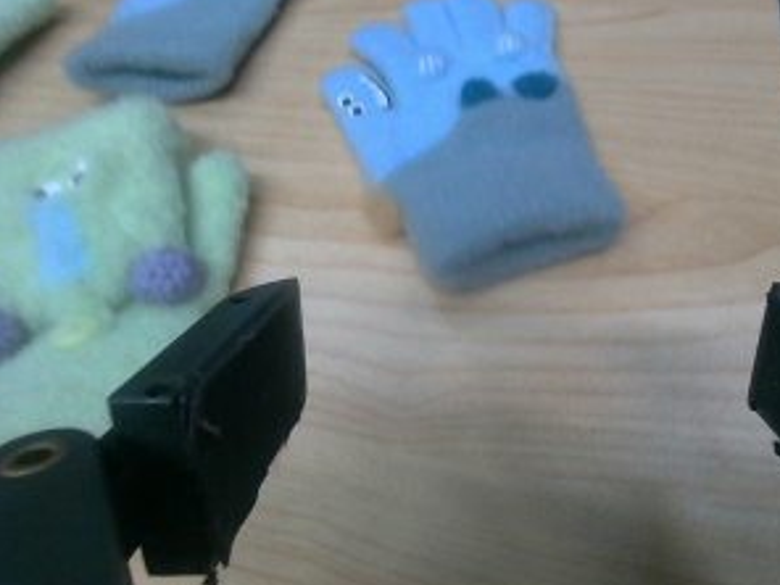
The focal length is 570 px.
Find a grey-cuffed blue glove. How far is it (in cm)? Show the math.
Pixel: (480, 130)
Endpoints: (365, 175), (576, 100)
Size in the image = sqrt((576 - 365)^2 + (175 - 100)^2) = 224 px
True size ≈ 6.9 cm
Distance from the camera = focal length * true size / size in the image = 570 * 6.9 / 224 = 17.6 cm
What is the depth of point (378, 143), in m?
0.175
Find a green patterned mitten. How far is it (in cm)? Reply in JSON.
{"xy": [64, 288], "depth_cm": 13.9}
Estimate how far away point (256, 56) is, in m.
0.219
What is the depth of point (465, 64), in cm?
19.1
